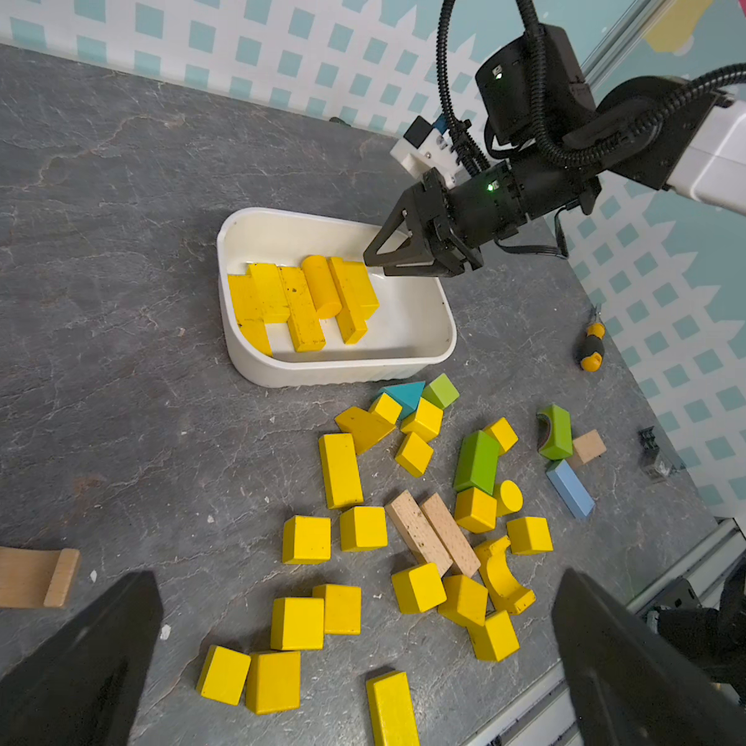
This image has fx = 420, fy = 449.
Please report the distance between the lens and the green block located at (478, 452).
43.9 cm
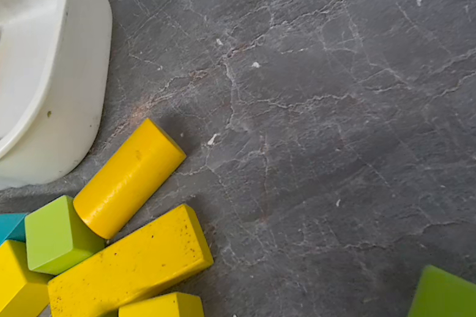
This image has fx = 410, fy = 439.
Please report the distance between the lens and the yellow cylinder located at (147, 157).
21.6 cm
